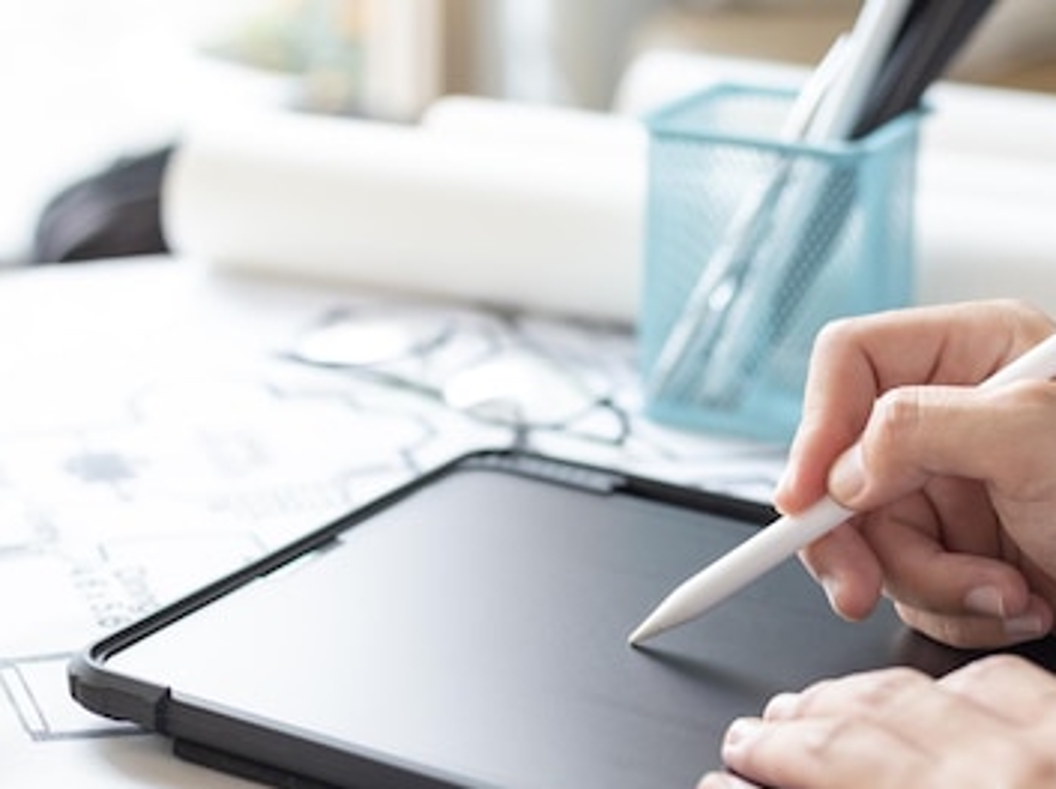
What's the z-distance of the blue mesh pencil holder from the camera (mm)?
944 mm.
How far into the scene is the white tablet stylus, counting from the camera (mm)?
755 mm.
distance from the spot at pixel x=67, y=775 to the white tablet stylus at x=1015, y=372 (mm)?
231 mm.
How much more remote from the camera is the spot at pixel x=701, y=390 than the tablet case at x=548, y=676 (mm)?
223 mm.
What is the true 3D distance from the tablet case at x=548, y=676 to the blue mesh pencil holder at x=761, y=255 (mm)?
240 mm.
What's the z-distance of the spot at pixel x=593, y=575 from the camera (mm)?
795 mm.
